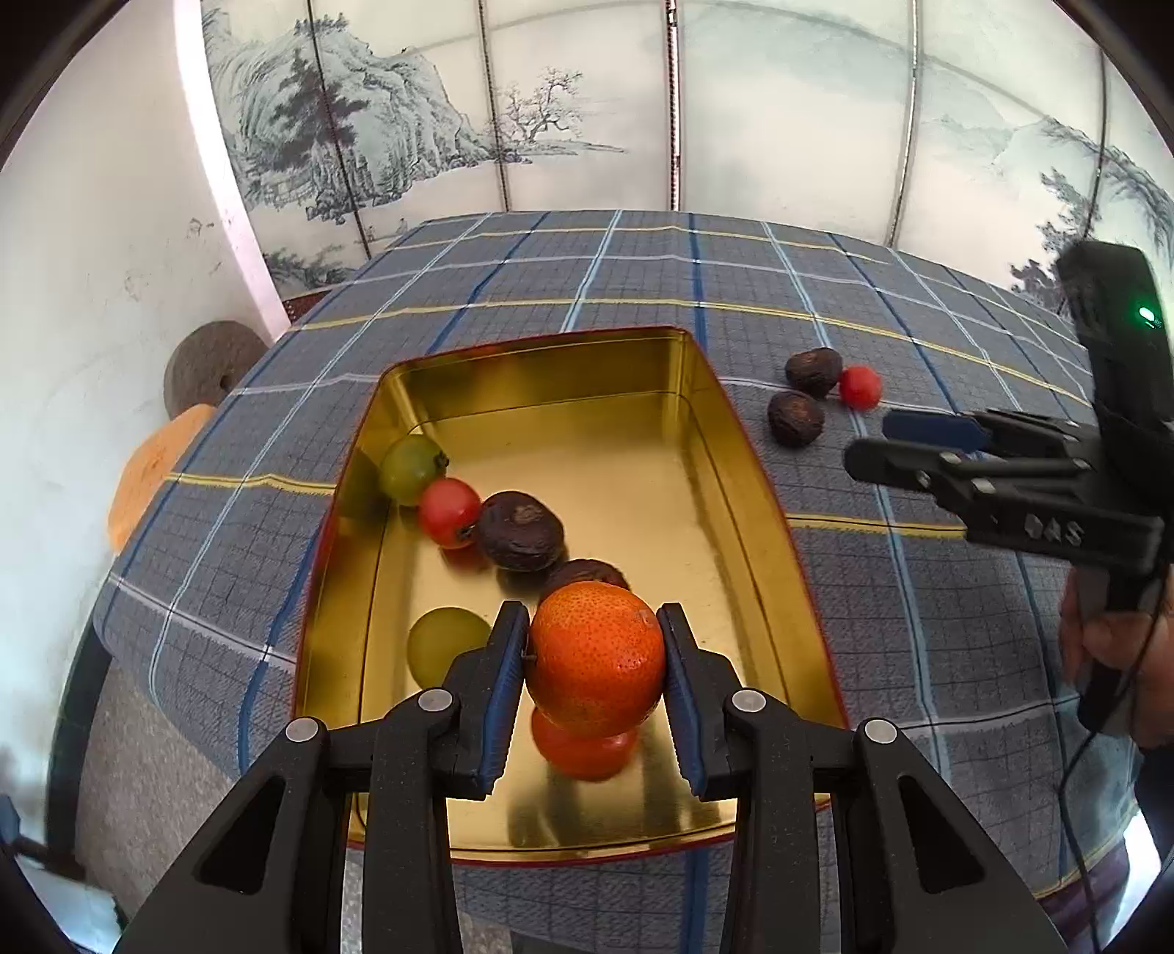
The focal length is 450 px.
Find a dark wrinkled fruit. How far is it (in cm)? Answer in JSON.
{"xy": [519, 534], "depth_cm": 18.4}
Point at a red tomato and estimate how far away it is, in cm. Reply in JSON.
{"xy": [450, 505], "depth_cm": 19.2}
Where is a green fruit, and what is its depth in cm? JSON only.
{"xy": [442, 634], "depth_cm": 14.9}
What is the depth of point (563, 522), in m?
0.217
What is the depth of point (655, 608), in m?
0.186
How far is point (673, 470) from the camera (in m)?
0.233
